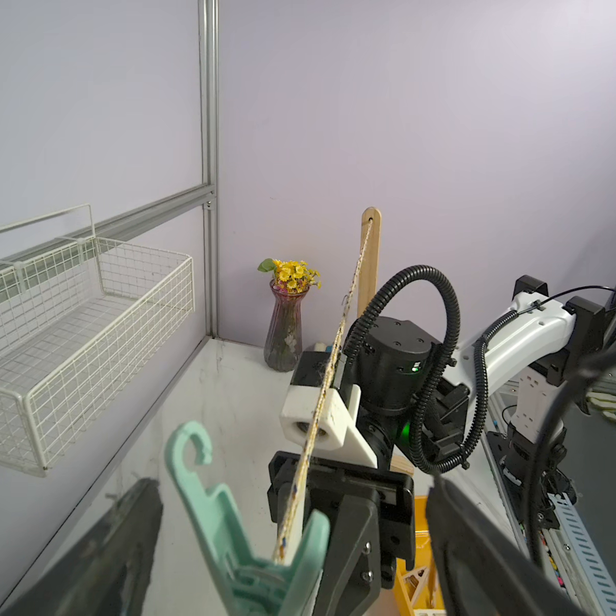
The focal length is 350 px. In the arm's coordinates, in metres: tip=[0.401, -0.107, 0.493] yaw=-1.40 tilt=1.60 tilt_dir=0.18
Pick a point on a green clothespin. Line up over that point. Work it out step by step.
Green clothespin: at (267, 589)
Going straight down, the gripper lands at: (295, 535)
Offset right in the picture: about -0.007 m
Offset up in the picture: about -0.009 m
Picture right, in the arm's axes = (cos(yaw), sin(yaw)) = (cos(-1.40), sin(-1.40)) = (0.170, -0.985)
Picture up, in the arm's axes = (-sin(yaw), cos(yaw)) = (0.985, 0.170)
Move = offset right * picture right + offset up * picture up = -0.007 * (0.170, -0.985) + (-0.009) * (0.985, 0.170) = (-0.010, 0.005) m
Target = tip + move = (0.401, -0.107) + (-0.010, 0.005) = (0.391, -0.102) m
Distance to move = sqrt((-0.010)^2 + 0.005^2) = 0.011 m
Lined up before moving (within 0.02 m)? 0.011 < 0.02, so yes
